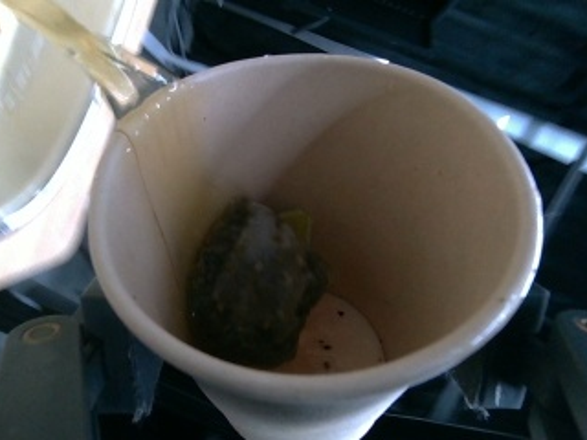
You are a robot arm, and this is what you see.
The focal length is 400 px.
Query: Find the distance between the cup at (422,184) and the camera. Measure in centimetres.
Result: 9.6
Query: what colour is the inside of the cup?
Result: Off-white, slightly beige
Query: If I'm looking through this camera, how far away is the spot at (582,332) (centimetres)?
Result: 6.8
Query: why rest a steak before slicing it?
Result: Resting lets the juices settle so less runs out when you cut it.
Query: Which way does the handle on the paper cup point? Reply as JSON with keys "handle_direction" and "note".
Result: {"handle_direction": null, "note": "The paper cup has no visible handle."}
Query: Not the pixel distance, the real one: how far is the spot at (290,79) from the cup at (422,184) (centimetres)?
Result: 3.9
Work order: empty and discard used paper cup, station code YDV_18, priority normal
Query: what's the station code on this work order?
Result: The station code is YDV_18.
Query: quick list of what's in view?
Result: A paper cup with a dark, wet-looking lump and a few dark specks inside, a pale container at the upper left, and dark gripper parts along the bottom.
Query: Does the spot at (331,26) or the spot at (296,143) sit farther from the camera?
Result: spot at (331,26)
